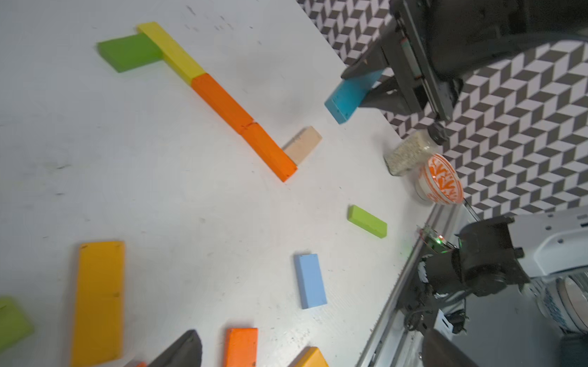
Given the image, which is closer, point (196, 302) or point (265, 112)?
point (196, 302)

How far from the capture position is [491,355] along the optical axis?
0.385 m

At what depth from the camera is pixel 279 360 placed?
9.40 inches

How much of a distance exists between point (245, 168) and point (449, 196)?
0.443 metres

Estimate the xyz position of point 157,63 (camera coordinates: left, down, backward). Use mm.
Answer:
(184, -151, -333)

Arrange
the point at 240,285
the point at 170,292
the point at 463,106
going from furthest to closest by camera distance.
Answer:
1. the point at 463,106
2. the point at 240,285
3. the point at 170,292

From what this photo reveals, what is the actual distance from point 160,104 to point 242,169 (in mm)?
127

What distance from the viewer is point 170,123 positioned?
30.3 centimetres

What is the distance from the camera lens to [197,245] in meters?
0.252

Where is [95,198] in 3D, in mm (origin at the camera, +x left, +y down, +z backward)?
(190, 14, -229)

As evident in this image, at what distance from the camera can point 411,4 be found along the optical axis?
0.182m

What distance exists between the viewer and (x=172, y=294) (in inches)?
8.73

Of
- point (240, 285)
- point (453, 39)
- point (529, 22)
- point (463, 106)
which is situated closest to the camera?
point (529, 22)

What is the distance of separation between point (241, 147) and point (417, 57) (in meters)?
0.230

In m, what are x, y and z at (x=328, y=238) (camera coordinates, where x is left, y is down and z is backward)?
(-0.052, 0.077, -0.342)

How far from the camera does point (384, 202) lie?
44.2 cm

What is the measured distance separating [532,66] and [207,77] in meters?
0.584

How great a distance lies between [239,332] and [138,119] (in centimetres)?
25.1

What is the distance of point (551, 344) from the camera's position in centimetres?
48.9

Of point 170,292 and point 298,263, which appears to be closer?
point 170,292

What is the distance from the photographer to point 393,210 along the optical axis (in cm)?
44.4

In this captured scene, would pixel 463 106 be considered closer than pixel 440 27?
No

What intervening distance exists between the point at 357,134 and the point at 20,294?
0.499 metres
